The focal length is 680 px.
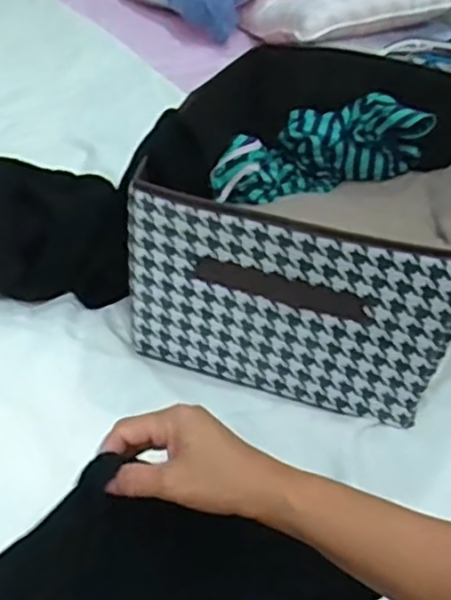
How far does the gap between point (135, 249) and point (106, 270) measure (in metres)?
0.098

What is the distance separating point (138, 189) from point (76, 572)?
30.5 centimetres

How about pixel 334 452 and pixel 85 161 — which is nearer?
pixel 334 452

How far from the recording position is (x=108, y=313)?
70.5 centimetres

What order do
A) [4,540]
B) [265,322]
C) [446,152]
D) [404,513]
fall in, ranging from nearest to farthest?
1. [404,513]
2. [4,540]
3. [265,322]
4. [446,152]

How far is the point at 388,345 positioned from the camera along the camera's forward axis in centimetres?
57.9

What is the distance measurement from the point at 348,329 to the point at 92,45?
78.0cm

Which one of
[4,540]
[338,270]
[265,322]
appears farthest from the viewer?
[265,322]

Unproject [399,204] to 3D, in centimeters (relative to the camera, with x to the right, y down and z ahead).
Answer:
(20.7, -11.2, 83.1)

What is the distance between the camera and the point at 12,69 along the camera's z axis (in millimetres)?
1051

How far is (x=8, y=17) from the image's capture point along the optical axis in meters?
1.193

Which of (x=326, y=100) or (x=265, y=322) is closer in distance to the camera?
(x=265, y=322)

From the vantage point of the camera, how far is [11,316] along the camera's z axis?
69.2 cm

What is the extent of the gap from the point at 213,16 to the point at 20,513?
3.157ft

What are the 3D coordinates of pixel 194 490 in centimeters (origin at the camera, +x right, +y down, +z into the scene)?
(-1.9, 11.8, 41.1)

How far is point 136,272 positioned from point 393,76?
0.442 meters

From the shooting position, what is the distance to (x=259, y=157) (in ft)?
2.764

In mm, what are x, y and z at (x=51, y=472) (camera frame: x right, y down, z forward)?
(-142, 141, 538)

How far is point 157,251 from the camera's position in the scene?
0.598 metres

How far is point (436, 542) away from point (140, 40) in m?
1.147

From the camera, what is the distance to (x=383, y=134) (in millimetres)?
827

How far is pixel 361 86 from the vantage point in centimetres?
85.2

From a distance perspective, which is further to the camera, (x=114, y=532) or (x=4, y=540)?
(x=4, y=540)
